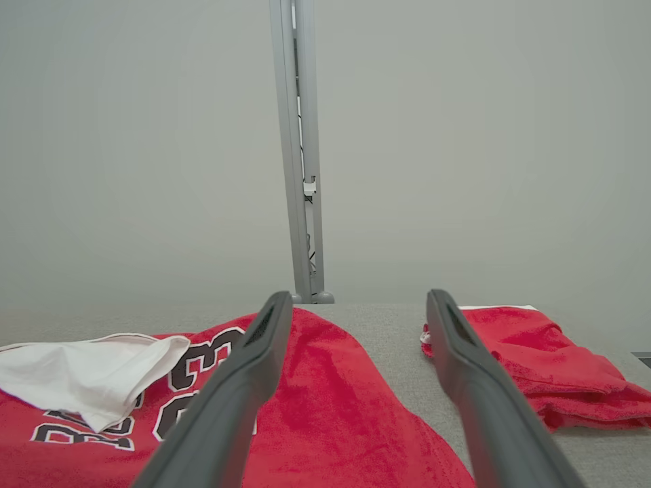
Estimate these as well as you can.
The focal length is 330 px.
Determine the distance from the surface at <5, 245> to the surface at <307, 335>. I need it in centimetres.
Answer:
86.5 centimetres
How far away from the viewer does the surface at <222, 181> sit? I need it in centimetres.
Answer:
71.2 centimetres
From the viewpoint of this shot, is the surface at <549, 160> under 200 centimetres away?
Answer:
Yes
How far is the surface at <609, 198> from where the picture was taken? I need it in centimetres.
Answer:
65.9 centimetres
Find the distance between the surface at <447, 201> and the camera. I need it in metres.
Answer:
0.694 metres
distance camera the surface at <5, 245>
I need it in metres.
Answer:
0.787 metres
